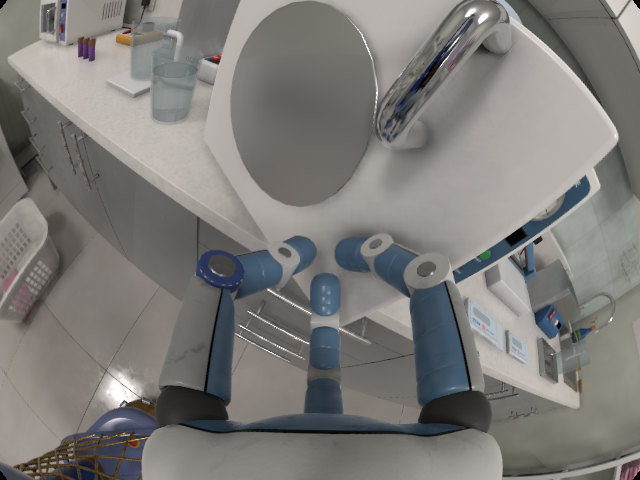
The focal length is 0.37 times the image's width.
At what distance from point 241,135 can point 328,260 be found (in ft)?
0.40

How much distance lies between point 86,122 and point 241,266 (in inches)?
16.57

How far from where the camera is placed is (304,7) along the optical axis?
0.09 meters

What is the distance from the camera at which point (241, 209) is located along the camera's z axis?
27.3 cm

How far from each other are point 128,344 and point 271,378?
67.8 cm

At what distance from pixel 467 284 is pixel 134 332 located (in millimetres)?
1218

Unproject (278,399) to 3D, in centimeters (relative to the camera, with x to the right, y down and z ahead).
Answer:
(-19.1, 73.4, 91.3)

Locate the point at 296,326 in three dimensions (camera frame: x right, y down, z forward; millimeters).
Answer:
(-55, 202, 528)

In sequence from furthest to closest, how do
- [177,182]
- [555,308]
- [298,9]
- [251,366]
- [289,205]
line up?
[251,366] > [555,308] > [177,182] > [289,205] > [298,9]

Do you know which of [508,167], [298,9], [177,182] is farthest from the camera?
[177,182]

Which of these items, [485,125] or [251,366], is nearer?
[485,125]

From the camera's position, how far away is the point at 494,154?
0.07 meters

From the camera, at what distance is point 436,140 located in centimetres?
8.2

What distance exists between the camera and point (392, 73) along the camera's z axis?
81mm

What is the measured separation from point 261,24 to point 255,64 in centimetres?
3.2

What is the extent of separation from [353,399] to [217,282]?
1.30 meters

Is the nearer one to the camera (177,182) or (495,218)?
(495,218)

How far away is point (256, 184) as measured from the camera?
7.27 inches

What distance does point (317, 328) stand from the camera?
4.97 inches

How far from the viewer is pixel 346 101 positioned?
0.330 feet

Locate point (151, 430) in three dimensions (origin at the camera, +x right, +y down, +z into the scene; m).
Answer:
(-0.533, 0.602, 0.440)

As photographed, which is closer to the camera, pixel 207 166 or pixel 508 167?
pixel 508 167

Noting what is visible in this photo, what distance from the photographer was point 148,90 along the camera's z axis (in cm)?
30.1
